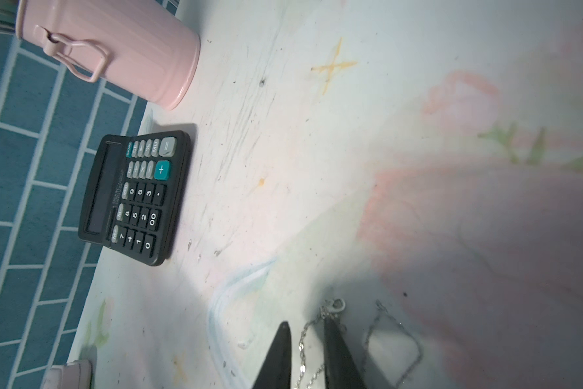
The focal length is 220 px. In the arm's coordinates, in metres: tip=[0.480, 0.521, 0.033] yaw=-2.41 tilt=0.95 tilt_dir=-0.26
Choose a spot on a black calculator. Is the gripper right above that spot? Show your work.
Black calculator: pixel (136, 182)
Spot straight below the gripper: (318, 324)
Error right in the image ≈ -0.205 m
Error up in the image ≈ 0.104 m
Image right, in the arm's axes = (cos(yaw), sin(yaw)) = (cos(-2.41), sin(-2.41)) = (-0.744, -0.668)
Image up, in the arm's axes = (-sin(yaw), cos(yaw)) = (0.668, -0.744)
Move = error right · image right + error up · image up = -0.205 · (-0.744, -0.668) + 0.104 · (0.668, -0.744) = (0.222, 0.060) m
Goal = tip + move = (0.480, 0.521) + (0.222, 0.060) = (0.702, 0.581) m
Distance to move = √(0.222² + 0.060²) = 0.230 m
Lined up (within 0.02 m)? 0.230 ≥ 0.02, so no
